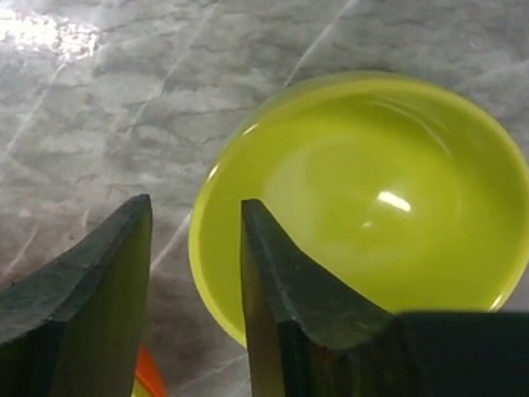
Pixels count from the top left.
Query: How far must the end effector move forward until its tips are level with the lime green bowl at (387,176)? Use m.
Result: 0.057
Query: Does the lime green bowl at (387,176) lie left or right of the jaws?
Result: right
